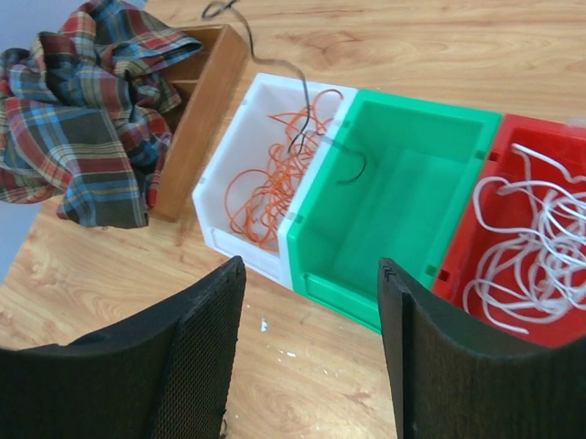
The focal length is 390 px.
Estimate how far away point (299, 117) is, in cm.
43.0
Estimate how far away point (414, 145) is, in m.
0.37
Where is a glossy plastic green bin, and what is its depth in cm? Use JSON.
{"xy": [386, 215], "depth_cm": 37.1}
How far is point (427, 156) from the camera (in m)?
0.37
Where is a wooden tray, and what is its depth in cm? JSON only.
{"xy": [203, 77], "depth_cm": 48.2}
